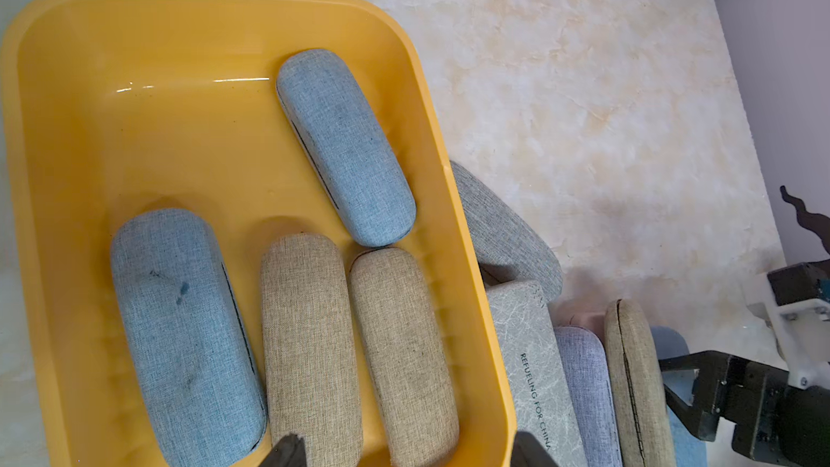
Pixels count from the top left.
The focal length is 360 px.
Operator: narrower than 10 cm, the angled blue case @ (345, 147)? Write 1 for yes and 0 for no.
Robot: 1
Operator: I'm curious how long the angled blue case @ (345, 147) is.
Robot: 15.6 cm
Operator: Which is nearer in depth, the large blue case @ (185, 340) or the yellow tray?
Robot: The yellow tray
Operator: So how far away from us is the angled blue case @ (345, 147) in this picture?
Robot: 27.4 cm
